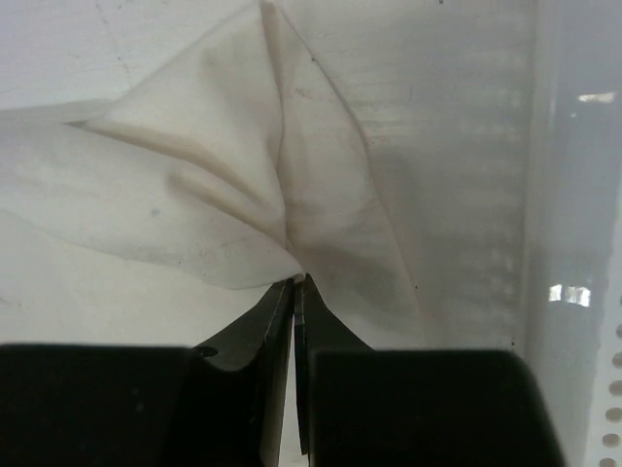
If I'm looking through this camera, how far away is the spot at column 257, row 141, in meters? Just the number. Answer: 0.138
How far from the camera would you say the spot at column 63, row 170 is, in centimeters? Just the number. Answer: 15.7
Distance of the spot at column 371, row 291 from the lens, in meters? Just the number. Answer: 0.153
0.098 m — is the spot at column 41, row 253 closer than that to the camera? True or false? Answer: false
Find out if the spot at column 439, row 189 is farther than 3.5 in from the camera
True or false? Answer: true
